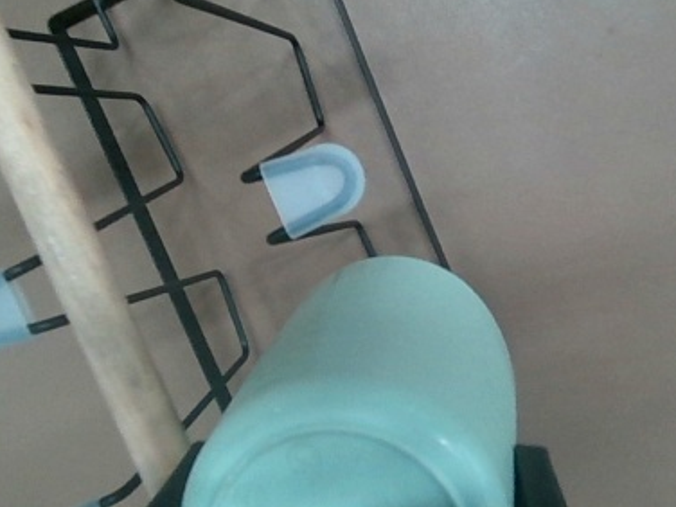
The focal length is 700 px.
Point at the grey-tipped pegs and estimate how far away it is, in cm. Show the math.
Pixel: (313, 187)
Edges: (274, 204), (361, 166)
Size in the image = √((361 - 274)² + (204 - 166)²) = 95 px
Actual size ≈ 2.5 cm
Depth = focal length × actual size / size in the image = 700 × 2.5 / 95 = 18.4 cm
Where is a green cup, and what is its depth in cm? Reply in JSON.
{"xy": [362, 484], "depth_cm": 11.0}
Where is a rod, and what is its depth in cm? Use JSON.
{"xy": [2, 133], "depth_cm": 14.7}
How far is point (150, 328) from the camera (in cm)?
35.5
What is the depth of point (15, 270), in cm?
18.7
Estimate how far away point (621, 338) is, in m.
0.334
